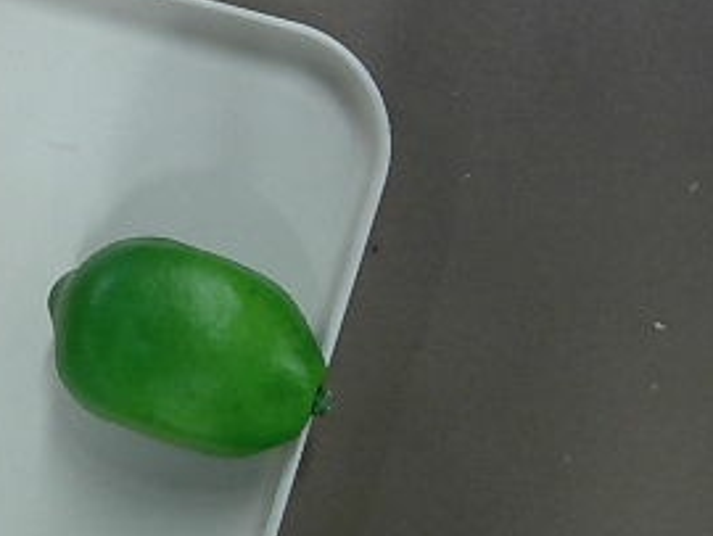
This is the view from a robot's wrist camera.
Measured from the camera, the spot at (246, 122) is 33.7cm away.
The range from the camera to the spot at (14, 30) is 34.1cm.
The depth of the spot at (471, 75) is 33.8cm.
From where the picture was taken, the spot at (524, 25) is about 33.8cm away.
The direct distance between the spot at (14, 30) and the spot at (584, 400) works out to 18.7cm.
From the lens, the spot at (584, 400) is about 33.2cm away.
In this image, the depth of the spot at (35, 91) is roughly 34.0cm.
